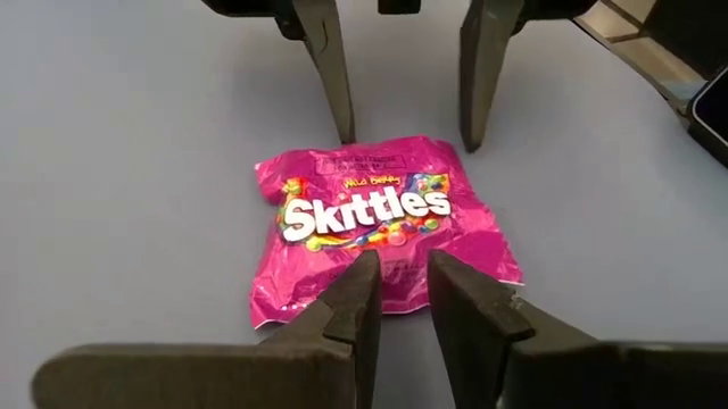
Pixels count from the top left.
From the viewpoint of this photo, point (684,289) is 5 in away.
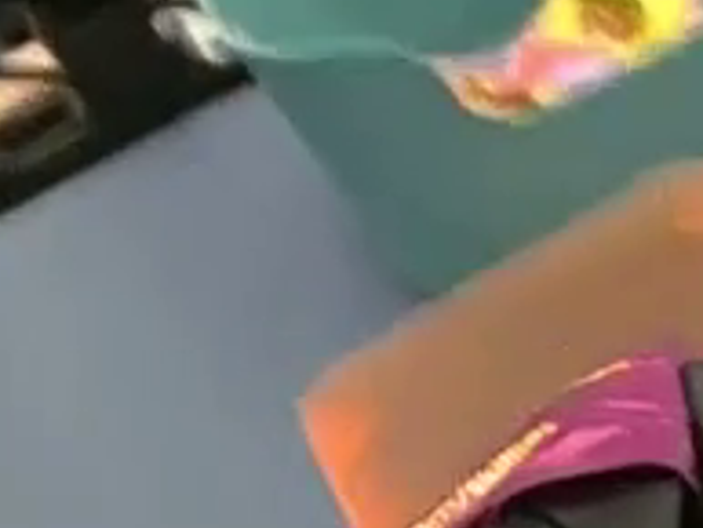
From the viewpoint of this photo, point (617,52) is 16 in away.
